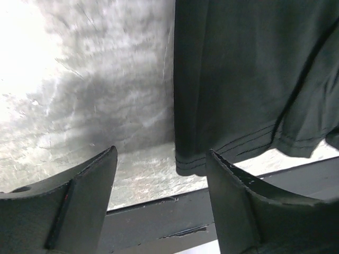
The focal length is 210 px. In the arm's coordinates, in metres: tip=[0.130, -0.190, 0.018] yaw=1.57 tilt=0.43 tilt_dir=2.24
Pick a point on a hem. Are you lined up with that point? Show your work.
Hem: pixel (190, 164)
Where the gripper would land: (155, 142)
Error right in the image: about 0.030 m
Error up in the image: about -0.030 m
Image right, in the arm's axes = (cos(yaw), sin(yaw)) = (cos(1.57), sin(1.57)) = (0.001, 1.000)
Image up, in the arm's axes = (-sin(yaw), cos(yaw)) = (-1.000, 0.001)
Move = error right * image right + error up * image up = 0.030 * (0.001, 1.000) + (-0.030) * (-1.000, 0.001) = (0.030, 0.030) m
Goal = tip + move = (0.130, -0.190) + (0.030, 0.030) = (0.160, -0.160) m
Distance to move = sqrt(0.030^2 + 0.030^2) = 0.042 m
Lined up (within 0.02 m)? 0.042 >= 0.02, so no
